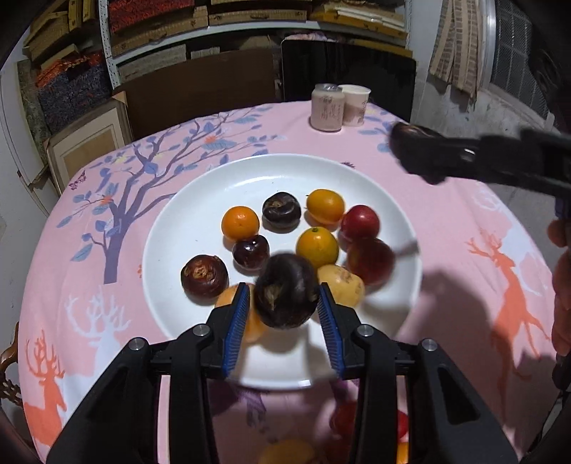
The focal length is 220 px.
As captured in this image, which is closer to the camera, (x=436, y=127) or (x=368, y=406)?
(x=368, y=406)

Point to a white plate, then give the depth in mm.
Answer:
(278, 162), 273 mm

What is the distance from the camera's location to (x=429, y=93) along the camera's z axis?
107.9cm

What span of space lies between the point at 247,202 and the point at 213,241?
64 mm

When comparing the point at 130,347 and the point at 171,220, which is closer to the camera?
the point at 130,347

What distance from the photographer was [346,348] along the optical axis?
0.230ft

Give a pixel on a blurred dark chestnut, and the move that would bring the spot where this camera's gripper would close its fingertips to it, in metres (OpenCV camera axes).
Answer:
(285, 296), offset (0.002, -0.006, -0.028)

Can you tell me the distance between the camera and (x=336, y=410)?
12.4 centimetres

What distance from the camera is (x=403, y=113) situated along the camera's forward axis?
1.289m

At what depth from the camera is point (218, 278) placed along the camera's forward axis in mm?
170

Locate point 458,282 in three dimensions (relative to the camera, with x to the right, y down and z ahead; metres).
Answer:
(0.195, 0.052, 0.181)

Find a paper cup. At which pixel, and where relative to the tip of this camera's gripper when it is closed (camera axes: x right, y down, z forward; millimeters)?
[354, 103], offset (148, -302, 241)

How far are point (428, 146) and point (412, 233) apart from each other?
12.2 centimetres

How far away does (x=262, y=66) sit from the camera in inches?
36.86

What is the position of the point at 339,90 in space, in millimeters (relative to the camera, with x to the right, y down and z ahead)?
(110, -278, 345)

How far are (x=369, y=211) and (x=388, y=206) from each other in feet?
0.148

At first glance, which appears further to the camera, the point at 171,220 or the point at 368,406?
the point at 171,220

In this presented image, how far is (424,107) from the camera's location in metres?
1.186

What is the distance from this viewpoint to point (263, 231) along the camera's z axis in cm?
22.8

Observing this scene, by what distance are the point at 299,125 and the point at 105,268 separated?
423 mm
